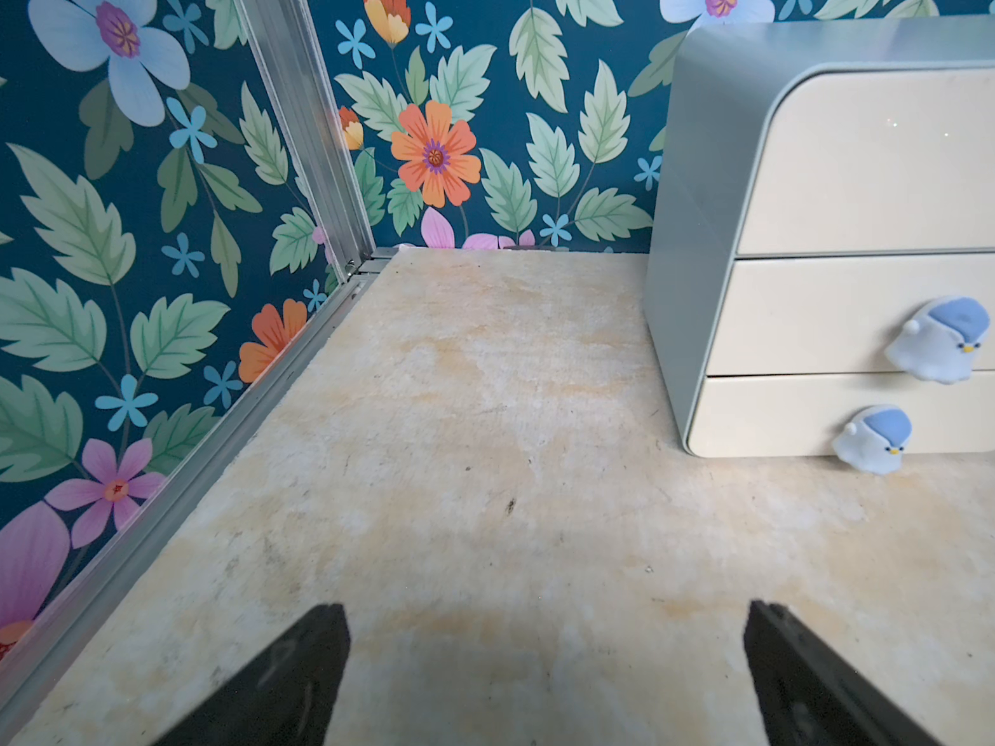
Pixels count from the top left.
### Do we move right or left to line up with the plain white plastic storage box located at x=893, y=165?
That's right.

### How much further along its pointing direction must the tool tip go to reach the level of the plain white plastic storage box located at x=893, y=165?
Approximately 0.08 m.

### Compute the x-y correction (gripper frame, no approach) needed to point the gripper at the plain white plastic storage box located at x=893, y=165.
It's 0.10 m to the right and 0.08 m up in the gripper's frame.

